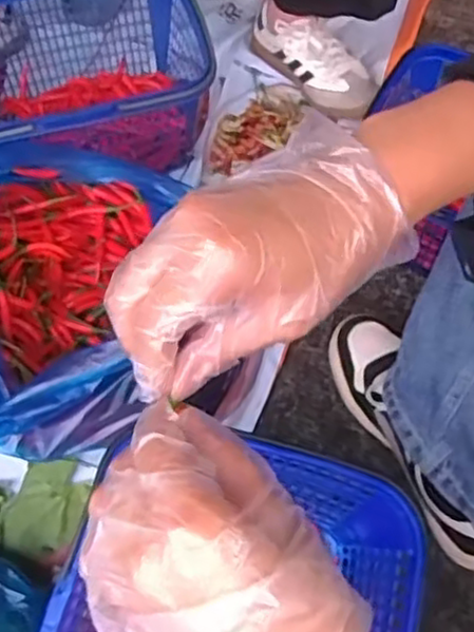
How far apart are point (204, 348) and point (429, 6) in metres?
0.954

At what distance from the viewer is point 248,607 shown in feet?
0.926

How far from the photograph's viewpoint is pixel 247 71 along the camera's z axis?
3.292 feet

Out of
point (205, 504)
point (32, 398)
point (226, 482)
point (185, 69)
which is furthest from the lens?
point (185, 69)

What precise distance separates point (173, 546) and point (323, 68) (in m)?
0.783

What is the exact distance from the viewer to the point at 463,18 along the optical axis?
3.555 ft

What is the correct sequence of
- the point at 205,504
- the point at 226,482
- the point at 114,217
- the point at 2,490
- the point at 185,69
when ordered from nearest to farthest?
the point at 205,504 → the point at 226,482 → the point at 2,490 → the point at 114,217 → the point at 185,69

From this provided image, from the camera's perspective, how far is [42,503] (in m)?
0.736

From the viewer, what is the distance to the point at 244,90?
99.1 cm

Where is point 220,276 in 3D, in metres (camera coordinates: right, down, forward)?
(-0.007, -0.016, 0.295)

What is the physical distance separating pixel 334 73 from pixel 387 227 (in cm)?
68.7

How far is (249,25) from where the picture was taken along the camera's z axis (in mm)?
1043

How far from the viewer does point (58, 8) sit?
2.878 feet

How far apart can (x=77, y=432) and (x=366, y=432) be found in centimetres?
30.1

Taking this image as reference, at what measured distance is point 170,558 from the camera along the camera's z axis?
28.6 centimetres

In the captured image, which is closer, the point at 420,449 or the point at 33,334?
the point at 420,449

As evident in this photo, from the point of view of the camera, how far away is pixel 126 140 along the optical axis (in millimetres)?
882

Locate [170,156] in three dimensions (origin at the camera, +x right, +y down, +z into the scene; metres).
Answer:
(-0.084, -0.201, 0.904)

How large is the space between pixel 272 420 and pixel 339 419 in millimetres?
72

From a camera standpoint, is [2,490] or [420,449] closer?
[420,449]

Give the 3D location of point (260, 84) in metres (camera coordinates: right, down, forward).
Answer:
(0.032, -0.324, 0.998)

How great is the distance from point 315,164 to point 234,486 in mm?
144

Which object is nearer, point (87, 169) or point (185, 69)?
point (87, 169)
